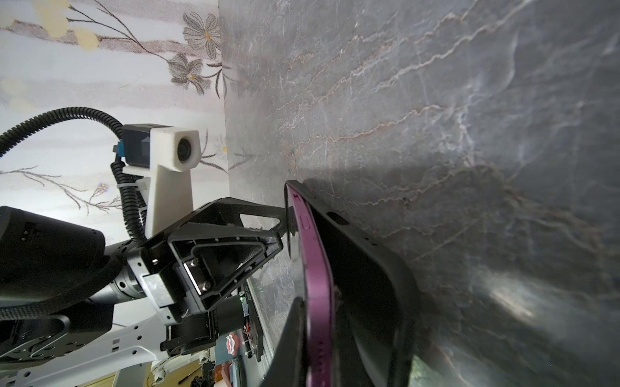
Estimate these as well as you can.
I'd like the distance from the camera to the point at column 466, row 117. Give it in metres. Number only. 0.074
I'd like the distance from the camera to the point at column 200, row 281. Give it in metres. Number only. 0.171
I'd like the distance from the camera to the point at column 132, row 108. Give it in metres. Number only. 0.553
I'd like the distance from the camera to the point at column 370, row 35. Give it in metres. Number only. 0.109
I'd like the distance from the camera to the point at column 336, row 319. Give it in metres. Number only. 0.077
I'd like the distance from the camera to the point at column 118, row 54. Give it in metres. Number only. 0.518
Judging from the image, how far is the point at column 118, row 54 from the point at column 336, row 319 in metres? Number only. 0.733
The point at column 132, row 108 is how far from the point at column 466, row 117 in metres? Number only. 0.725
